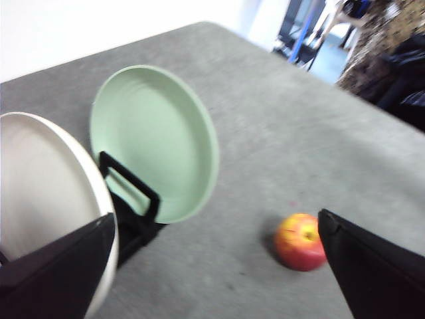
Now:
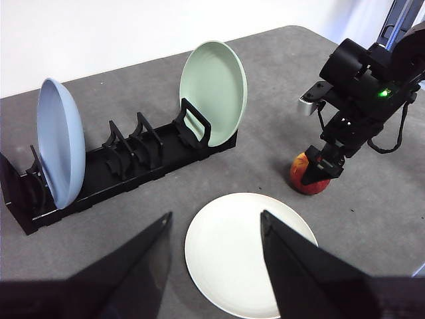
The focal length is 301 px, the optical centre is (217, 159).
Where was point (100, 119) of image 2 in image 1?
out of view
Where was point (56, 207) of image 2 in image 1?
out of view
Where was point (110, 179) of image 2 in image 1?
out of view
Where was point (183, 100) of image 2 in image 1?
[102, 154]
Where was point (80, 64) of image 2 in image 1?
out of view
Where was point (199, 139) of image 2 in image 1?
[139, 213]
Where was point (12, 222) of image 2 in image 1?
out of view
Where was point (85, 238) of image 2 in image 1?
out of view
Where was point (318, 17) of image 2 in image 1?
[229, 11]
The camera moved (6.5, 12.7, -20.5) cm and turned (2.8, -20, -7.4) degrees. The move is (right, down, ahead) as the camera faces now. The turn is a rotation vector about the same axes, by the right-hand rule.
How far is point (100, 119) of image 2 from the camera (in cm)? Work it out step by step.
Match in image 1: out of view, so can't triangulate
Depth ≈ 67.5 cm
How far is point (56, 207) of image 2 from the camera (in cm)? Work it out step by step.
Match in image 1: out of view, so can't triangulate
Depth ≈ 48.0 cm
